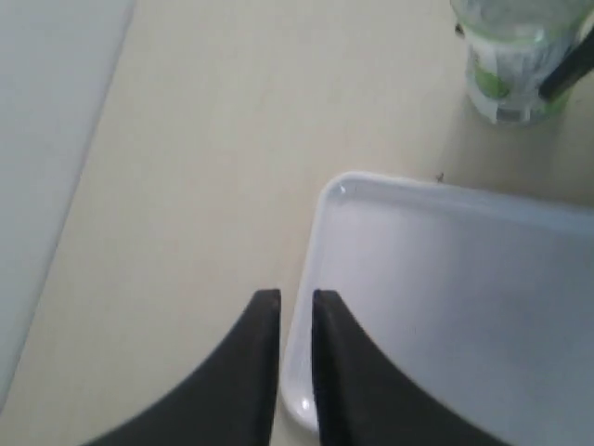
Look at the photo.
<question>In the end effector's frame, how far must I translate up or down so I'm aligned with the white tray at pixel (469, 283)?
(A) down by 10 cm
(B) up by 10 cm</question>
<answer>(A)</answer>
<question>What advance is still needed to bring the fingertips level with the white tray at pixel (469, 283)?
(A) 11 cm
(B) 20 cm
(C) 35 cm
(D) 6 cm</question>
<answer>(B)</answer>
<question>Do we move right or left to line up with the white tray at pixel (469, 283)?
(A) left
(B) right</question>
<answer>(B)</answer>
